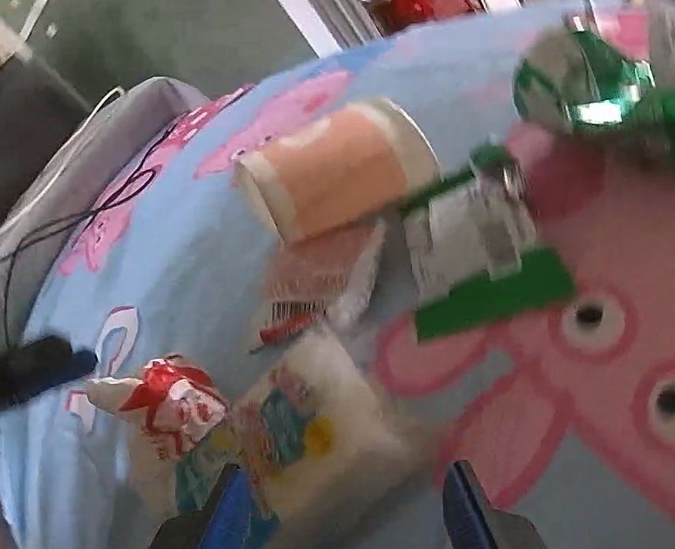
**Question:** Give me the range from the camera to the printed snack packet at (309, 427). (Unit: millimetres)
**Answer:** 170 millimetres

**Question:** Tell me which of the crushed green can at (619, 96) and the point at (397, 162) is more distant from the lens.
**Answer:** the point at (397, 162)

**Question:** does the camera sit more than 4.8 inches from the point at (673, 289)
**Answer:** yes

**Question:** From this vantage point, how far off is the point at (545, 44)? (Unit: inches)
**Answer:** 7.5 inches

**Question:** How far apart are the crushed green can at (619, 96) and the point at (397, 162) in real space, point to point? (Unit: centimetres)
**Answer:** 11.2 centimetres

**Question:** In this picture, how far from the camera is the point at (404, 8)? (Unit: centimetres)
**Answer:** 113.3 centimetres

